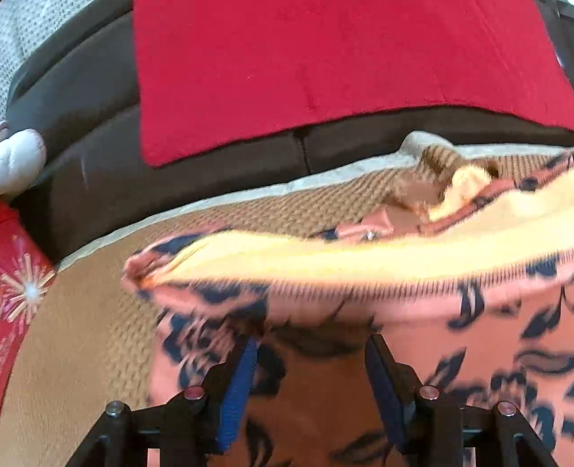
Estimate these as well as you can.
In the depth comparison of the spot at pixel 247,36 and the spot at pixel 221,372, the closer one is the spot at pixel 221,372.
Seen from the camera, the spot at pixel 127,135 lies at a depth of 14 in.
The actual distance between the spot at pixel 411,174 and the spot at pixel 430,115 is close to 6 in.
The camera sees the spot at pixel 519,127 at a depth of 13 in.
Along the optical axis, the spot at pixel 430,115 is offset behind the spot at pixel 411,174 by 2 in.
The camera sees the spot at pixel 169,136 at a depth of 14 in.
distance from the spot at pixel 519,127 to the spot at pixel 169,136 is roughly 22 in
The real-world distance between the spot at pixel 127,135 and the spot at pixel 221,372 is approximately 16 in.
